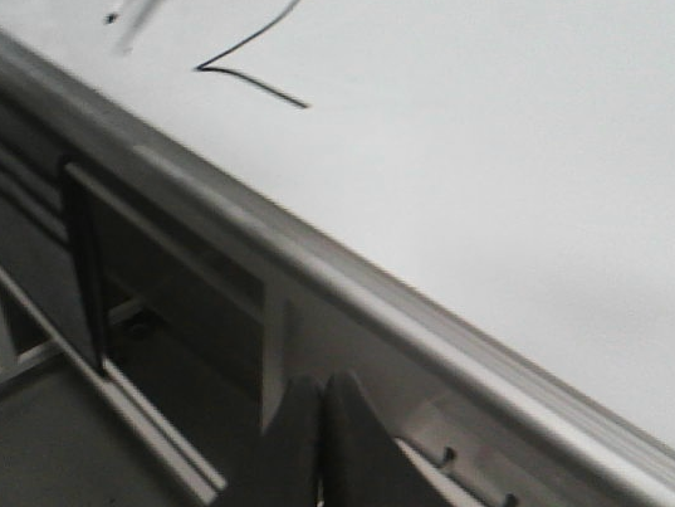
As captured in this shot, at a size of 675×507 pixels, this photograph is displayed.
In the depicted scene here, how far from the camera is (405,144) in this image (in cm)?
28.6

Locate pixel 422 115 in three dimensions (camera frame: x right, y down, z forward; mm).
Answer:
(39, -64, 285)

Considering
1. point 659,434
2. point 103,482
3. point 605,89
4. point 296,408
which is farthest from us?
point 103,482

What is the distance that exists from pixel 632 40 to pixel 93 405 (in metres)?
1.267

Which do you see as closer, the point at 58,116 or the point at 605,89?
the point at 605,89

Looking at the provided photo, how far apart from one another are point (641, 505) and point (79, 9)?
0.447m

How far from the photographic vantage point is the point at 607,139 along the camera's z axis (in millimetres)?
239

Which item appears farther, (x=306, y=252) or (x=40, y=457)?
(x=40, y=457)

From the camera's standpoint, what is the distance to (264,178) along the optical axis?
31.5 cm

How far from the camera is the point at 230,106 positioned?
342 millimetres

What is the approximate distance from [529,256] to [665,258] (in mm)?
46

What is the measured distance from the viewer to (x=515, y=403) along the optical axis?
224 mm

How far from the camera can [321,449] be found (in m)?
0.091

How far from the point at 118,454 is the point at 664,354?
117.1cm

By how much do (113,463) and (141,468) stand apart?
0.056 m

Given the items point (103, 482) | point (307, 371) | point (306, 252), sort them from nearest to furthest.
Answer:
point (306, 252)
point (307, 371)
point (103, 482)

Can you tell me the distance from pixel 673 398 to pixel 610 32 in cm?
14.5

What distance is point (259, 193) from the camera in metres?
0.313

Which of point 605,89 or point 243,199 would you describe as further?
point 243,199

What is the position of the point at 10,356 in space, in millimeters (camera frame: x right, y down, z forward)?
(-652, 206, 1230)

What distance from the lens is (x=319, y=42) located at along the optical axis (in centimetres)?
32.5

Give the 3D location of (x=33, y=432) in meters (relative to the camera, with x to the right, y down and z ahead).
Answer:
(-0.602, 0.353, 1.221)

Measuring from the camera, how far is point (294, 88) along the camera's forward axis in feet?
1.062
